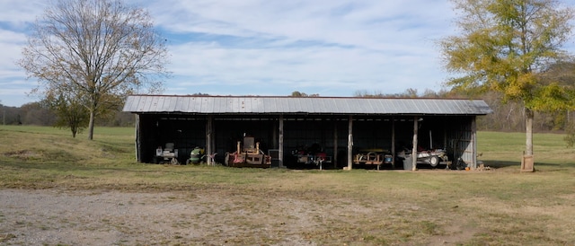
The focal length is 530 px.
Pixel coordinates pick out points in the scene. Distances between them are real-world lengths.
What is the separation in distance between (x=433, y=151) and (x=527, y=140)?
415cm

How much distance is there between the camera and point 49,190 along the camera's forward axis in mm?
13438

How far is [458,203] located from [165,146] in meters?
15.7

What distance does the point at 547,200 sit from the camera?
44.8 feet

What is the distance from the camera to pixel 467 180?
19.3 metres

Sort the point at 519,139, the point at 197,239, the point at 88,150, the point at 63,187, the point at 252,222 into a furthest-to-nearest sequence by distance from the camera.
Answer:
the point at 519,139
the point at 88,150
the point at 63,187
the point at 252,222
the point at 197,239

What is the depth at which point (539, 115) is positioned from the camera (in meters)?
46.2

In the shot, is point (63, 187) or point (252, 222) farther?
point (63, 187)

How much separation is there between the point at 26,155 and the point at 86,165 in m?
3.32

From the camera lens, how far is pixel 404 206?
40.0ft

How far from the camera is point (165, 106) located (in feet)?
76.9

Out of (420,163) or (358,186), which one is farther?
(420,163)

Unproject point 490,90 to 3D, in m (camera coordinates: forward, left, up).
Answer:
(23.69, -9.09, 1.47)

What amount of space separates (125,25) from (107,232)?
102 feet

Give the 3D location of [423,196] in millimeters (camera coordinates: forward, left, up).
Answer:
(14320, -3691, -1986)

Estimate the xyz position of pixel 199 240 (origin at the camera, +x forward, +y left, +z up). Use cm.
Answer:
(823, 138, -183)

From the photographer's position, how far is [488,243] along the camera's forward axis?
8383 mm

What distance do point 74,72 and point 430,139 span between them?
23.6 meters

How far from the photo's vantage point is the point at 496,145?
1877 inches

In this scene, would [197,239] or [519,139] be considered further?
[519,139]

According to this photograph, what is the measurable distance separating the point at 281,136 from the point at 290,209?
12.3 metres

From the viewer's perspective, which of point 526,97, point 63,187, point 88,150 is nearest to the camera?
point 63,187

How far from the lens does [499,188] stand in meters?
16.3
